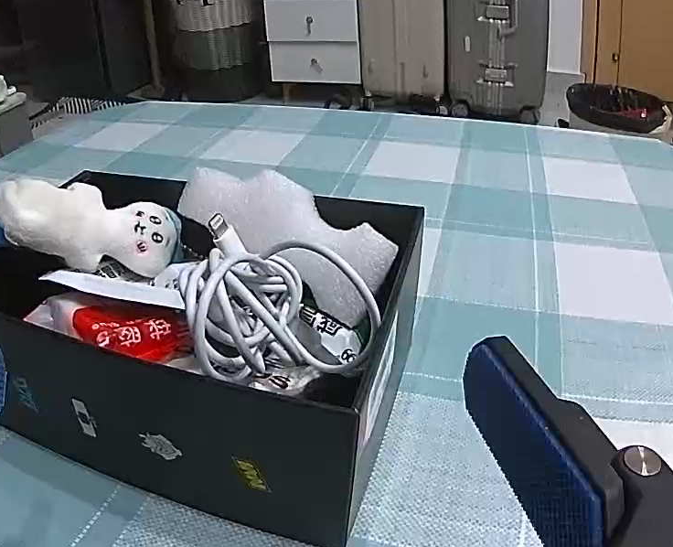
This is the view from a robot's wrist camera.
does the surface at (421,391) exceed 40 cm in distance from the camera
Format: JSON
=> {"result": false}
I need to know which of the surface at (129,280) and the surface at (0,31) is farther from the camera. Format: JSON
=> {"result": "surface at (0,31)"}
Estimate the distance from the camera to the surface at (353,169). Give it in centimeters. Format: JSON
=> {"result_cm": 45.3}
